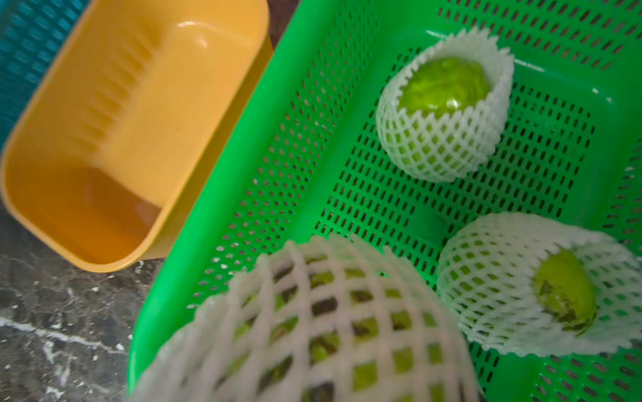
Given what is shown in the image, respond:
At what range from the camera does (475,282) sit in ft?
0.483

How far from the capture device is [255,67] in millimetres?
200

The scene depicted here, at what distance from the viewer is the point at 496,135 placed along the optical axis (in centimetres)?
16.5

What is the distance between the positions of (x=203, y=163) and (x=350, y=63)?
13.1 cm

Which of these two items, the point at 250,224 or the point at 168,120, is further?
the point at 168,120

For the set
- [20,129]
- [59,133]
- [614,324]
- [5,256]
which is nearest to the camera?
[614,324]

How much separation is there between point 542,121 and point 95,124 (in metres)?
0.403

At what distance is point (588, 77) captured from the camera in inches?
8.46

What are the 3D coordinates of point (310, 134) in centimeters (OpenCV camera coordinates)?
(-0.8, -4.5, 19.6)

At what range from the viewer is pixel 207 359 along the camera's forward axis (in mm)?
59

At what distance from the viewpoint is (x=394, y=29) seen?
0.774 ft

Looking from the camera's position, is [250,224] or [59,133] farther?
[59,133]

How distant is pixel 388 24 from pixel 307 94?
0.114 meters

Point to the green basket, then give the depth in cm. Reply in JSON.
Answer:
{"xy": [266, 166], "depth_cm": 16.3}

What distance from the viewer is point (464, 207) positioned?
215 mm

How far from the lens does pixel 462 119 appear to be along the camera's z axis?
0.148 meters

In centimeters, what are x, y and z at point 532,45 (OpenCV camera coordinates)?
(16.7, -11.4, 21.8)

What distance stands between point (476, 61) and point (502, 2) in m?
0.092

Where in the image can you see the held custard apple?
(361, 378)
